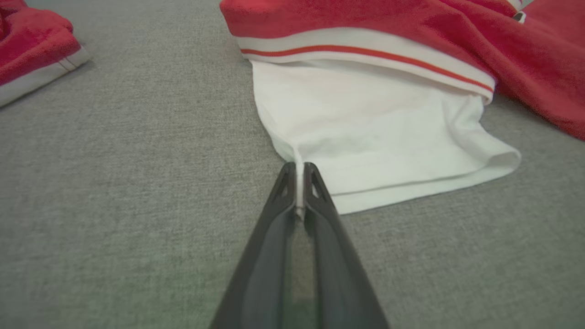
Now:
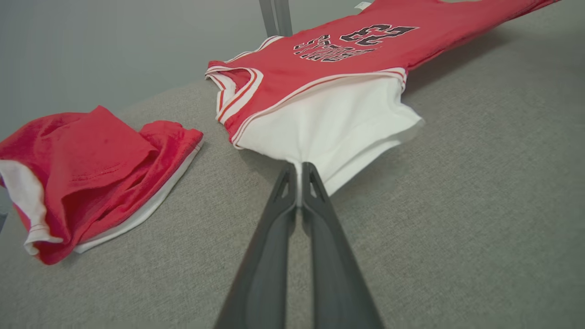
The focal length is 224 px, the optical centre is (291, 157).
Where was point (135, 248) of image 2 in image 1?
out of view
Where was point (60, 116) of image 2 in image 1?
out of view
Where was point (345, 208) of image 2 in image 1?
[224, 271]
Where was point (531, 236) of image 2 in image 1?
out of view
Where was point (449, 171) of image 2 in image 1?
[474, 271]
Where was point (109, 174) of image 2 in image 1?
out of view
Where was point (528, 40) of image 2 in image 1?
out of view
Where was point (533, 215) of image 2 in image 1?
out of view
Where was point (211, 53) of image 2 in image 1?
out of view
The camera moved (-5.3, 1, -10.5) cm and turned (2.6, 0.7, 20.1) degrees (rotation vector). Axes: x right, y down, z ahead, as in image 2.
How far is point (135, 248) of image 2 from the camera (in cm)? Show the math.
Same point in image 1: out of view, so can't triangulate
Estimated depth ≈ 18.8 cm
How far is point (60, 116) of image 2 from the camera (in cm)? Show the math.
Same point in image 1: out of view, so can't triangulate
Estimated depth ≈ 25.7 cm
